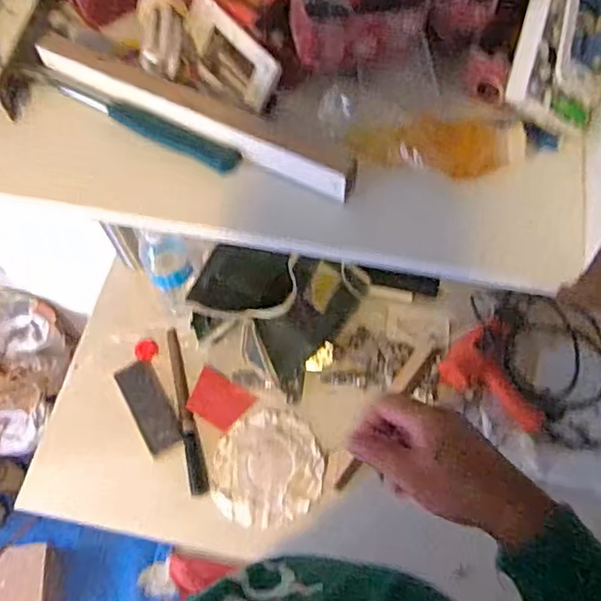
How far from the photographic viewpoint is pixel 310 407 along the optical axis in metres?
1.06

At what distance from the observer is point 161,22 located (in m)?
0.55

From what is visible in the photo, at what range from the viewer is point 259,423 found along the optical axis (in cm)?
105.3

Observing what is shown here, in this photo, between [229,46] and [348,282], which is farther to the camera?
[348,282]

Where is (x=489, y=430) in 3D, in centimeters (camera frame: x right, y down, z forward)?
(32.3, 22.2, 103.0)

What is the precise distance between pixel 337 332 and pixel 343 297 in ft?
0.31

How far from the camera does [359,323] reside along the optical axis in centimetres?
111.7

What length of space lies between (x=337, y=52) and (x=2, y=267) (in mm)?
1496

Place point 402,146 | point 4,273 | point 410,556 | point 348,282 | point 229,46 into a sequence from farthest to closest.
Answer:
1. point 4,273
2. point 348,282
3. point 410,556
4. point 229,46
5. point 402,146

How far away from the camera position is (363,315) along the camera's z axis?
1.12m

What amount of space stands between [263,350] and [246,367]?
0.12 m

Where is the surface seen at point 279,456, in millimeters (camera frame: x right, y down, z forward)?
(-35, 264, 1023)

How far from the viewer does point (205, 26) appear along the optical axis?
555 millimetres

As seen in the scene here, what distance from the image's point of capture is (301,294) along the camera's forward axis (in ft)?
3.30

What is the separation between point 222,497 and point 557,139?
751 mm

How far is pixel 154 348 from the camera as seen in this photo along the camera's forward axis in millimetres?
1150

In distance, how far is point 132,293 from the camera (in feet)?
3.80

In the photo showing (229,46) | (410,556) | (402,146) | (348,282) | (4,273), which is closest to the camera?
(402,146)

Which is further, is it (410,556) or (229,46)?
(410,556)

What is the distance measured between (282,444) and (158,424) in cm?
22.1

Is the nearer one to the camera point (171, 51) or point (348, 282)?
point (171, 51)

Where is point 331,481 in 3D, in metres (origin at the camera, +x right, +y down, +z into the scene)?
(0.051, 0.300, 1.001)

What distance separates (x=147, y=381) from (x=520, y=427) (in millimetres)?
649
